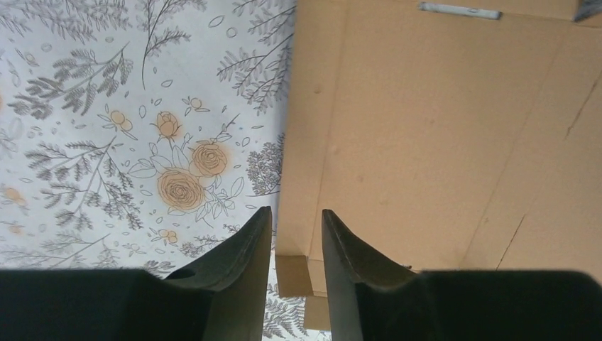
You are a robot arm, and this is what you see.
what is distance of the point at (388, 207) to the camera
24.2 centimetres

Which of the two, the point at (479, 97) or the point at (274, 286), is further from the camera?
The point at (274, 286)

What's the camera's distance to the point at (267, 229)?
12.6 centimetres

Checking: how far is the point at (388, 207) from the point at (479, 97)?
10.1 centimetres

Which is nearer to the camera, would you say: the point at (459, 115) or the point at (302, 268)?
The point at (459, 115)

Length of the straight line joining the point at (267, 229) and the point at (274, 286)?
18.7 centimetres

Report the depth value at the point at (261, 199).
24.9 centimetres

